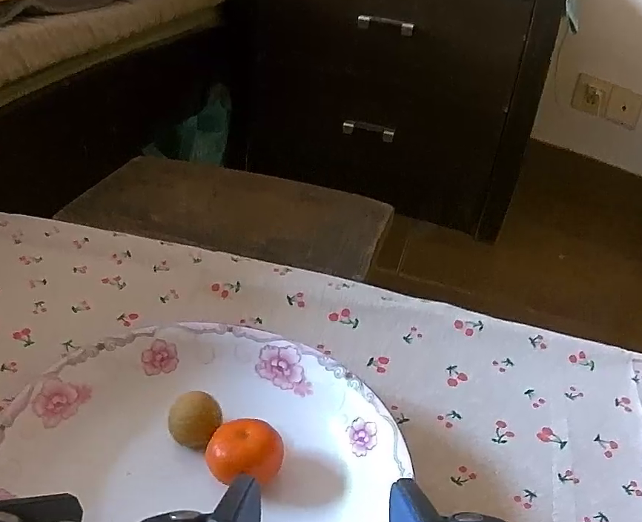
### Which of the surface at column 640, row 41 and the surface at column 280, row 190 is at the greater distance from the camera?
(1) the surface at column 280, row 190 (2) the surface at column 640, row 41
2

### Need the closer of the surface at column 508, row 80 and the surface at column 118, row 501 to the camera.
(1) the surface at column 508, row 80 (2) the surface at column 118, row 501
2

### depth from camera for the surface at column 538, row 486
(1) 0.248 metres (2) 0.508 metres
1

